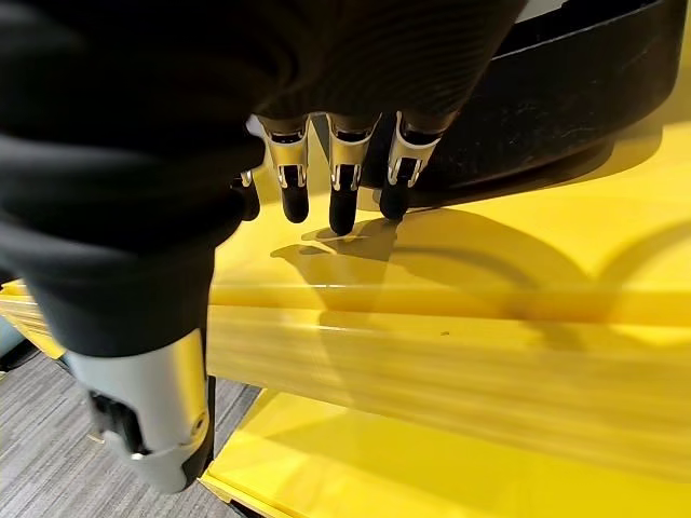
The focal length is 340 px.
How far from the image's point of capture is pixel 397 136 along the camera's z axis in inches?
4.72

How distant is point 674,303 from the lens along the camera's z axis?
74 mm

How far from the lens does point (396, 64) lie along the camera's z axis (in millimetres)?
67

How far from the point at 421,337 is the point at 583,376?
36 mm

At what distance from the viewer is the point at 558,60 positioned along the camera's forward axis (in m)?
0.12

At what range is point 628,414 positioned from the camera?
0.235ft

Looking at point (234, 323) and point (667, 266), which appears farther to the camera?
point (234, 323)

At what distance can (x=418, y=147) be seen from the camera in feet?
0.39

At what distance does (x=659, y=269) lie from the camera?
82 mm

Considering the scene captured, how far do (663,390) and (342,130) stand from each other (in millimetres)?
109

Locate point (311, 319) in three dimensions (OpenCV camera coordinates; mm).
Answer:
(-6, 15, 116)

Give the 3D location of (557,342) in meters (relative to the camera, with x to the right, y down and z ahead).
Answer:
(0.050, 0.015, 0.074)

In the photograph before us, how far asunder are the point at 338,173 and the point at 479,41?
8.1 centimetres

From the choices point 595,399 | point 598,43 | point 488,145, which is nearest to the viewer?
point 595,399

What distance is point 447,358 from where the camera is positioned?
92 mm

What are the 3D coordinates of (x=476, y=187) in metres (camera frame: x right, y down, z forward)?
(0.070, -0.042, 0.161)

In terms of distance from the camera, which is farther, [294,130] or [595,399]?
[294,130]

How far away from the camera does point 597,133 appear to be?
0.454 feet

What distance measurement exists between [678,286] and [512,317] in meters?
0.04

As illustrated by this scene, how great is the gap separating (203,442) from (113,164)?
70mm

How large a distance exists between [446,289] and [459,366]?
23mm

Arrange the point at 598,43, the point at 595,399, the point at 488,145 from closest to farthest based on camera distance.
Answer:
1. the point at 595,399
2. the point at 598,43
3. the point at 488,145
